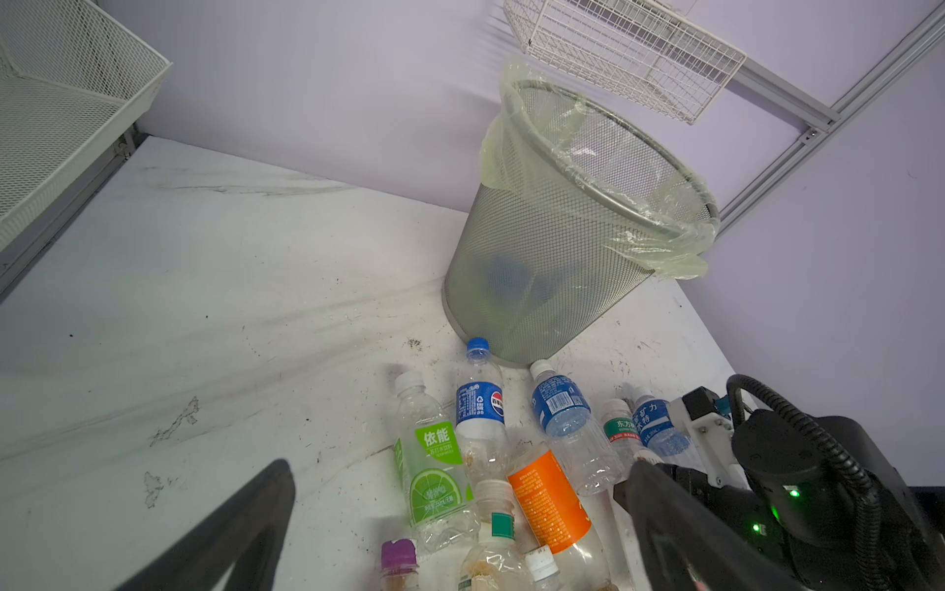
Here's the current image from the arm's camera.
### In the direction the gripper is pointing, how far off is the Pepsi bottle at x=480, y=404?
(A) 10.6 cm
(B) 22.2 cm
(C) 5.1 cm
(B)

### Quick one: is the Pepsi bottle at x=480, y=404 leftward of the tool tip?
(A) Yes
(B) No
(B)

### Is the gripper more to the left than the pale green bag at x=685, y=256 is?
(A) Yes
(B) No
(A)

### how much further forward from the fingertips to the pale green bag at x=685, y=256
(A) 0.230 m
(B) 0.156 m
(A)

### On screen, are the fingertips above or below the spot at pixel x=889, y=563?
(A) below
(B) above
(B)

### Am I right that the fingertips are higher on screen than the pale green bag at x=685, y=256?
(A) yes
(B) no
(B)

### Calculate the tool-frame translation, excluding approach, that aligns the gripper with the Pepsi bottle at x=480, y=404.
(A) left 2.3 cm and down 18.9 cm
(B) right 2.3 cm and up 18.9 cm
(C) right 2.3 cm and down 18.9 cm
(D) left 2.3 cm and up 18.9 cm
(C)

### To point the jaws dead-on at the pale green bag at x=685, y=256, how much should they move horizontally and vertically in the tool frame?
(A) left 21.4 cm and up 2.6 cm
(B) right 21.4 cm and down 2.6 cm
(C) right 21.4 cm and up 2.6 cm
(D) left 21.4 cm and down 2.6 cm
(B)

